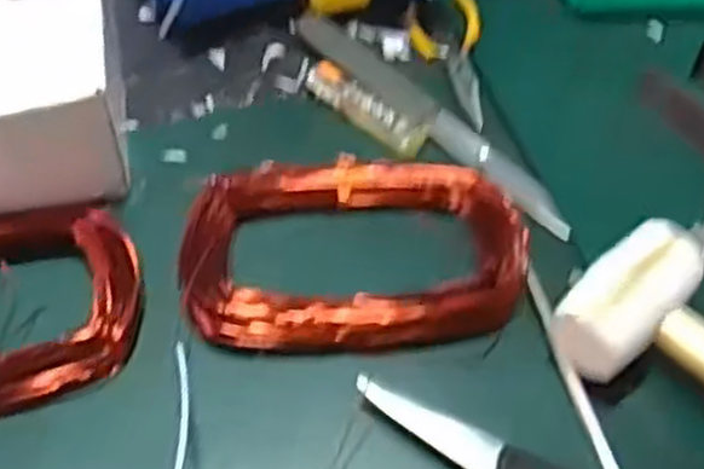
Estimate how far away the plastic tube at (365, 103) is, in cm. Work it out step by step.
Edges: (307, 72), (420, 151)
Physical size ≈ 8.6 cm
Size in pixels = √((420 - 307)² + (151 - 72)²) = 138 px
Focal length ≈ 890 px
Distance from the camera = focal length × physical size / size in pixels = 890 × 8.6 / 138 = 55.5 cm
